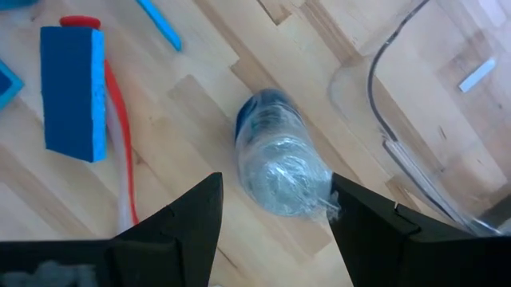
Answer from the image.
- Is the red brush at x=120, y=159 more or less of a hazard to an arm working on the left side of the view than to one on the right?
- more
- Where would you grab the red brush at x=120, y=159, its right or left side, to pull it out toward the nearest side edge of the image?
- left
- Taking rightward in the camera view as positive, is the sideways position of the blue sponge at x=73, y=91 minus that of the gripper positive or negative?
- negative
